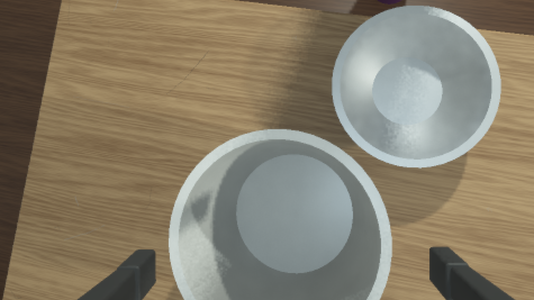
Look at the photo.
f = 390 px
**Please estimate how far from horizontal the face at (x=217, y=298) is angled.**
Around 88 deg.

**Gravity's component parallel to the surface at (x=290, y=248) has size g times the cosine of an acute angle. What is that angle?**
Around 90 deg.

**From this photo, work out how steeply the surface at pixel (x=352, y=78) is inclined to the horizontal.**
Around 47 deg.

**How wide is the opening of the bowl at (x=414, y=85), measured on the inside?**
Around 0.08 m.

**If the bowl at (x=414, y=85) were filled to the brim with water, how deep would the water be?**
Around 0.02 m.

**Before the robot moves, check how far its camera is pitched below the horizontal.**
Around 80 deg.

